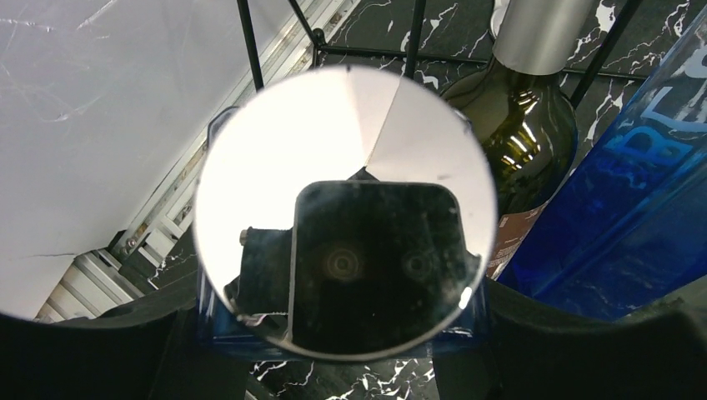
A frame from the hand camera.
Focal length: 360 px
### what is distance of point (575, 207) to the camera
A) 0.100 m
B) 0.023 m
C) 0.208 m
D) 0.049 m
C

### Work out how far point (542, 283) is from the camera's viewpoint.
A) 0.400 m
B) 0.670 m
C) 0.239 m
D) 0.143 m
C

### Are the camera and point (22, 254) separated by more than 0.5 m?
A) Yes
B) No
B

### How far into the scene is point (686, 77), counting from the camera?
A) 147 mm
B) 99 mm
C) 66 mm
A

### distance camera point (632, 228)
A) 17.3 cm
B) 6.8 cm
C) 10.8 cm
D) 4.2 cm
A

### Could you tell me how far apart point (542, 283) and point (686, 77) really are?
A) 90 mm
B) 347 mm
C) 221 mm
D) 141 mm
D

